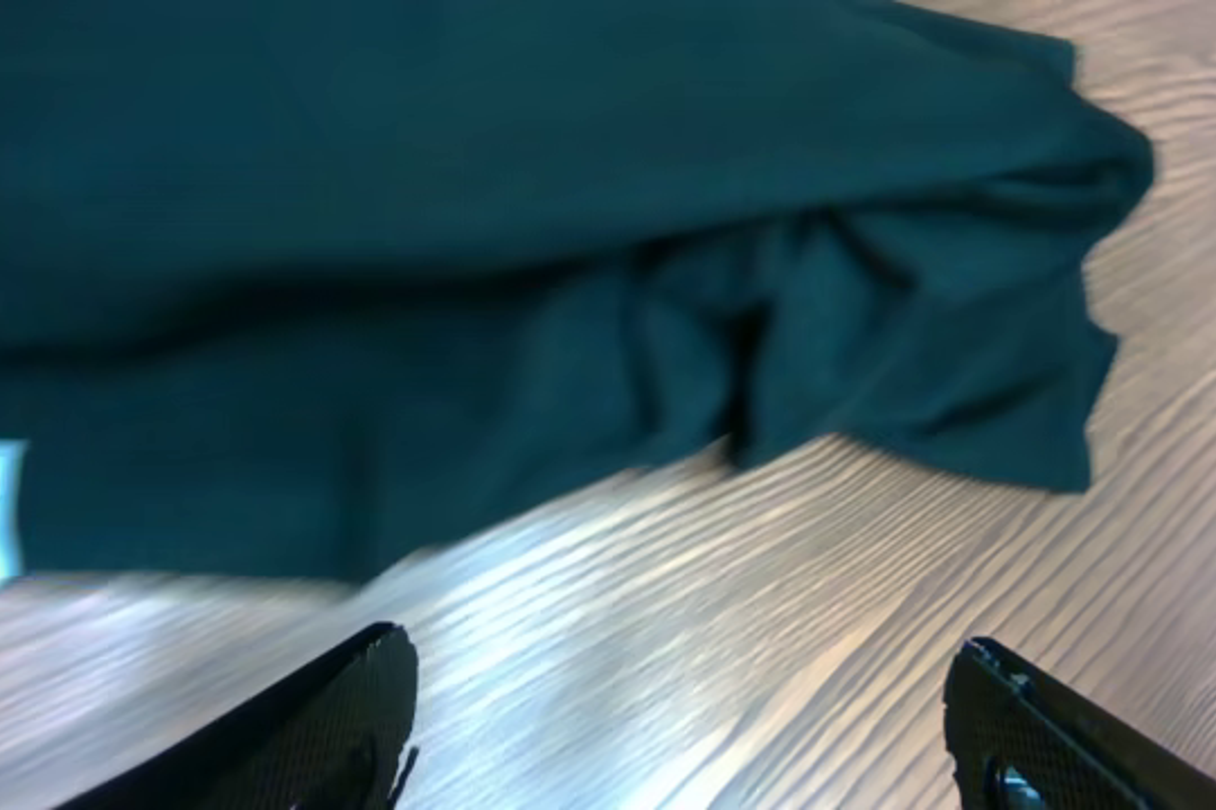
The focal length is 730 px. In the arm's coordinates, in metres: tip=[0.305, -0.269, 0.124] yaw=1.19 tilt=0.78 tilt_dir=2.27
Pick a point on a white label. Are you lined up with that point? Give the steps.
White label: at (1, 570)
Going straight down, the gripper lands at: (490, 609)
Offset right in the image ≈ -0.110 m
Offset up in the image ≈ 0.010 m
Image right, in the arm's axes = (cos(yaw), sin(yaw)) = (cos(1.19), sin(1.19)) = (0.372, 0.928)
Image up, in the arm's axes = (-sin(yaw), cos(yaw)) = (-0.928, 0.372)
Move = offset right · image right + offset up · image up = -0.110 · (0.372, 0.928) + 0.010 · (-0.928, 0.372) = (-0.050, -0.098) m
Goal = tip + move = (0.305, -0.269) + (-0.050, -0.098) = (0.255, -0.367) m
Distance to move = √((-0.050)² + (-0.098)²) = 0.110 m
Lined up (within 0.02 m)? 0.110 ≥ 0.02, so no
